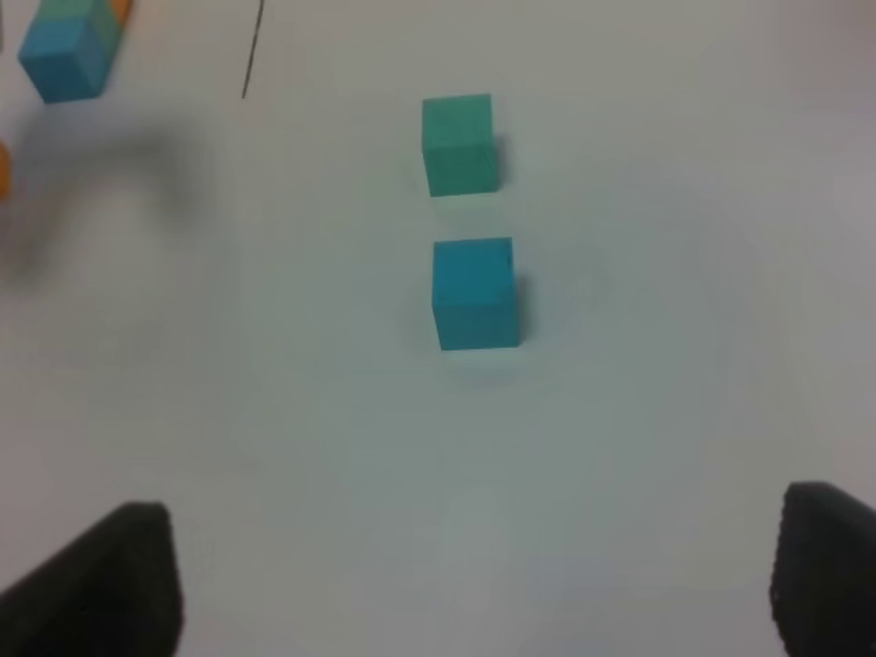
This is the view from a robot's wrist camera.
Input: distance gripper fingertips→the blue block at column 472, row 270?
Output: 26.9 cm
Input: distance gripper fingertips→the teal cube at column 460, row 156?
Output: 34.5 cm
